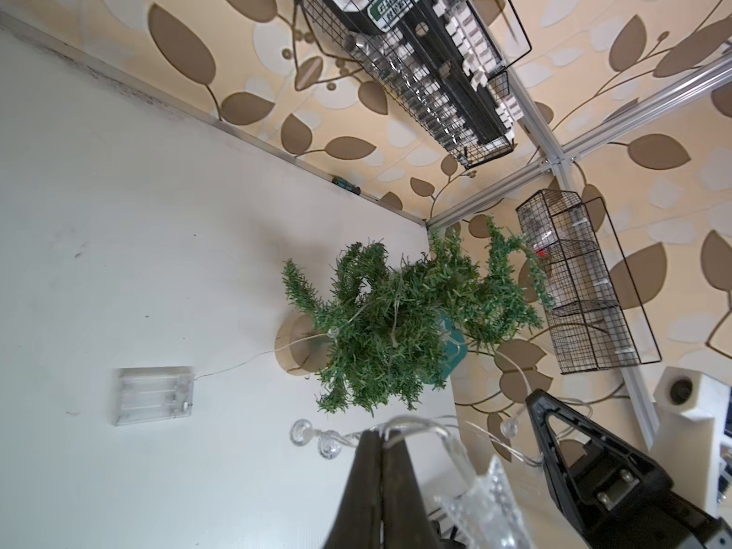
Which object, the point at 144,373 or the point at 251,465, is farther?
the point at 251,465

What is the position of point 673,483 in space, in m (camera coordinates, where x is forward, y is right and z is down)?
(0.192, 0.206, 0.130)

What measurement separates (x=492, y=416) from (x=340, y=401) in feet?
1.974

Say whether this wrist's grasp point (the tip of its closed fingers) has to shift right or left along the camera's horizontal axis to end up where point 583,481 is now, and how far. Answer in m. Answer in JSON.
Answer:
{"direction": "right", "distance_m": 0.151}

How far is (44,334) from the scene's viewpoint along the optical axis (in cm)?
36.0

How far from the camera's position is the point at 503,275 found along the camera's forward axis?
307 millimetres

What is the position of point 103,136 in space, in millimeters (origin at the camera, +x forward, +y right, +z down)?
(458, -372, -185)

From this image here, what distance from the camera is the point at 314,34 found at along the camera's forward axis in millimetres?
483

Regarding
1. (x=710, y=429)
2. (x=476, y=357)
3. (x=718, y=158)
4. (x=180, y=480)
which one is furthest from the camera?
(x=476, y=357)

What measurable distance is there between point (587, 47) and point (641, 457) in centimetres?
63.4

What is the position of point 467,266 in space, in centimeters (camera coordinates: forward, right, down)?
(33.3, 11.3, -0.8)

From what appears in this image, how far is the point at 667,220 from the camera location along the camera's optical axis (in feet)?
1.990

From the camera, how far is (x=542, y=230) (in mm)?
640

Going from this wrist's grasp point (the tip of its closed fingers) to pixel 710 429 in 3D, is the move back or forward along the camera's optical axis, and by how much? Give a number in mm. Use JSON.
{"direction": "forward", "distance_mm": 98}

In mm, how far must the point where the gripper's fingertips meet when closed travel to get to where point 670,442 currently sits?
255

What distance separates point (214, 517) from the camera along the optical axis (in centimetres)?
41.0

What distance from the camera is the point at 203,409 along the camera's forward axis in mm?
438

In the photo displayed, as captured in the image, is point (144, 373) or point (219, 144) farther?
point (219, 144)

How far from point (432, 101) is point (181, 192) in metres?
0.408

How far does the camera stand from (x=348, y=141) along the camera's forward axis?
2.258ft

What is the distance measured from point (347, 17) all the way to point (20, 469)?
1.794 feet

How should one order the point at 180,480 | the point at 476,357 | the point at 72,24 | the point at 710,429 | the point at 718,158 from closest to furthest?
the point at 710,429, the point at 180,480, the point at 72,24, the point at 718,158, the point at 476,357

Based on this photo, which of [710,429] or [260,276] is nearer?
[710,429]

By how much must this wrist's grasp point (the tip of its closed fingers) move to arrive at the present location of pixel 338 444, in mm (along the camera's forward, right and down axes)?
(458, -53, 235)

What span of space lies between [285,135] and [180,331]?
0.419 metres

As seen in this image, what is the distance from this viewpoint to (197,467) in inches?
16.31

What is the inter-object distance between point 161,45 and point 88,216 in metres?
0.268
